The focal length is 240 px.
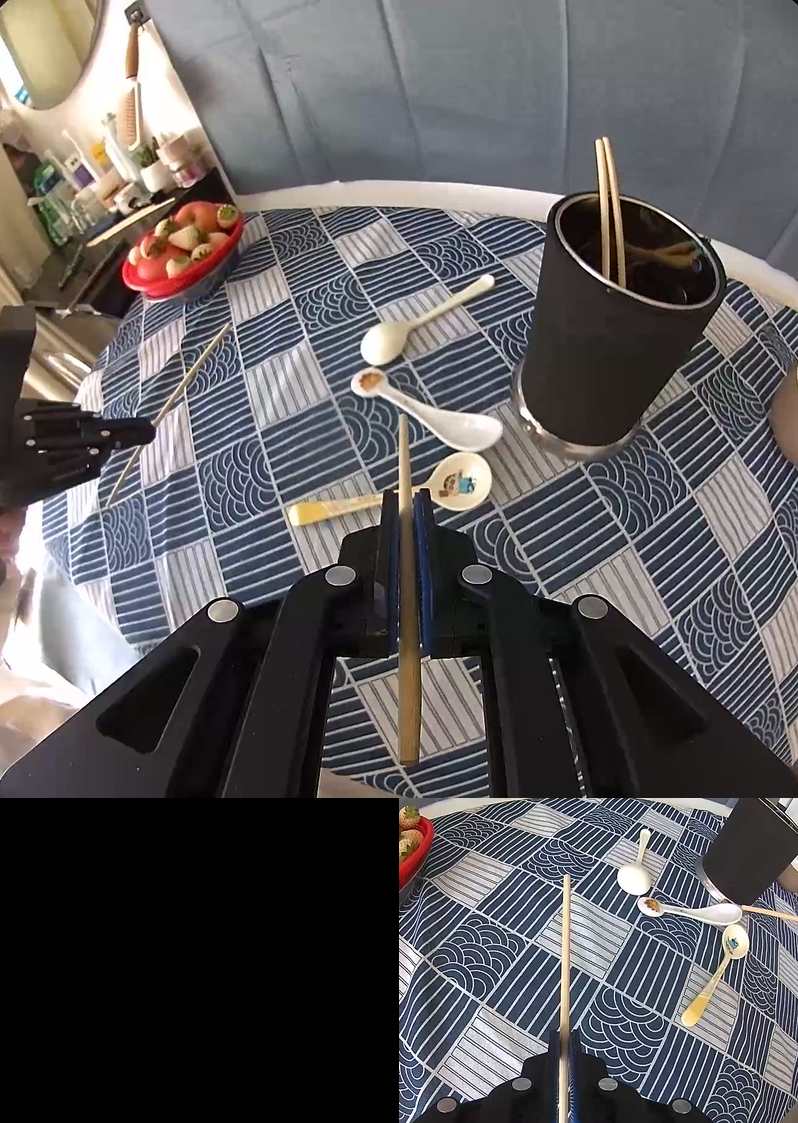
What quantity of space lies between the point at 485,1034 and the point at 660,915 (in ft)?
0.719

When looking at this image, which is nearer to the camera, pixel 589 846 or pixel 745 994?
pixel 745 994

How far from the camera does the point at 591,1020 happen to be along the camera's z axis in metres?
0.198

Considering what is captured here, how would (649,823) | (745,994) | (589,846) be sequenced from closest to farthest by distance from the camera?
(745,994), (589,846), (649,823)

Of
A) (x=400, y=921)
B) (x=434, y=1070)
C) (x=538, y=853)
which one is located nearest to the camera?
(x=434, y=1070)

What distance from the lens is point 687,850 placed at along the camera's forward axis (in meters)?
0.355

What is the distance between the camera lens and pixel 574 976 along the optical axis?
0.695ft

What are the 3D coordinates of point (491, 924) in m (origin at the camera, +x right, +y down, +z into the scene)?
(-0.104, -0.037, 0.217)

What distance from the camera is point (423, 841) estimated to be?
181mm

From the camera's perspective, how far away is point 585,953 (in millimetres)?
226

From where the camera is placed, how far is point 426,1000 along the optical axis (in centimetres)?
16.9

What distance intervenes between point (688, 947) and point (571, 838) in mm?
210

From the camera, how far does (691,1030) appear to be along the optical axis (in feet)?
0.708

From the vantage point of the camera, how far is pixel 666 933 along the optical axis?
25.9 cm

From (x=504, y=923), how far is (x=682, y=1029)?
0.201 metres

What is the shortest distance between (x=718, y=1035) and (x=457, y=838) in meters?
0.411

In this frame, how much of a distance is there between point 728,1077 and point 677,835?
378 mm

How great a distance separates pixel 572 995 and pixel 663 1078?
0.111 m

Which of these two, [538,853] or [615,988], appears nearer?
[615,988]

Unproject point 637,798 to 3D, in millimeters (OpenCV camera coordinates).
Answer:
(92, -330, 409)

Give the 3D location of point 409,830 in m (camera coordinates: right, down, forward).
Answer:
(-0.202, -0.154, 0.177)

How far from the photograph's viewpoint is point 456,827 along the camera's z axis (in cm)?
27.6

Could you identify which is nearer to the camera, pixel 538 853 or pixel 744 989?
pixel 744 989
